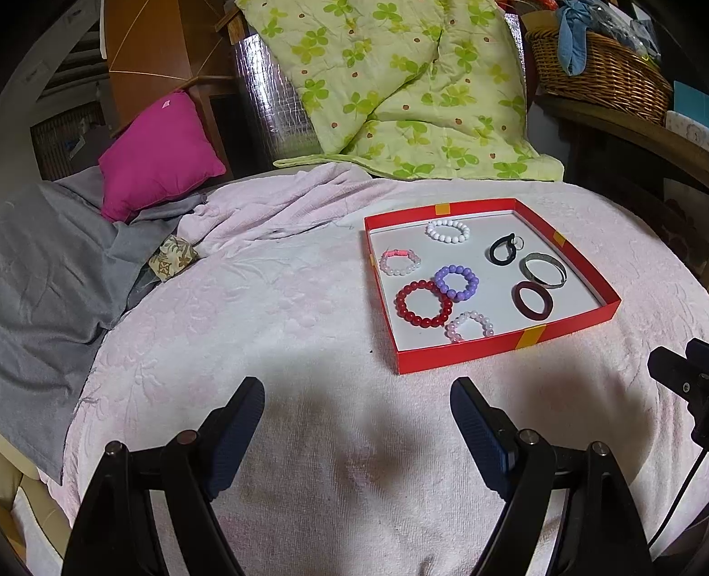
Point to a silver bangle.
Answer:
(544, 269)

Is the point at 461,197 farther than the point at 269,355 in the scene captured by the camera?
Yes

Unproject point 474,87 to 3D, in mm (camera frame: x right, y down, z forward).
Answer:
(384, -657, 665)

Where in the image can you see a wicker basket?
[600,72]

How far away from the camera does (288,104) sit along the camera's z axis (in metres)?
0.81

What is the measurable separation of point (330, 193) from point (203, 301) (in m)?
0.31

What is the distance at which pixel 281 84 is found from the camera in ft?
2.49

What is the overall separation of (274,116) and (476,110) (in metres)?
0.69

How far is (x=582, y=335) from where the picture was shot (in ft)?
0.69

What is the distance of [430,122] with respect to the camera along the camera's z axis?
0.70 meters

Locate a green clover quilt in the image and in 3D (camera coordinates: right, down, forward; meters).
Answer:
(400,81), at (0.141, -0.642, 0.680)

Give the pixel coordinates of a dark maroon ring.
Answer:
[531, 300]

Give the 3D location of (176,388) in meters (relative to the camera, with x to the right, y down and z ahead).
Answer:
(-0.204, 0.111, 0.255)

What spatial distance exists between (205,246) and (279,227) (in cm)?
18.7

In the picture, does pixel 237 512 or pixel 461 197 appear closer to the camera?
pixel 237 512

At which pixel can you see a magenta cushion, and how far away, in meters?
(158, 154), 0.542 meters

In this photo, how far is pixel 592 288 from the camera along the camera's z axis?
24.5cm

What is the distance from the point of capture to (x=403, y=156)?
2.286ft

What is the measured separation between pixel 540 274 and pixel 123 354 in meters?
0.61

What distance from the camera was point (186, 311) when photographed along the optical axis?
371 mm

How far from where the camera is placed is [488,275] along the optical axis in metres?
0.30

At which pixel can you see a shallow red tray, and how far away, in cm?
(509, 345), 21.3 cm

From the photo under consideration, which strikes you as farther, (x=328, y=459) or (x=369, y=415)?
(x=369, y=415)
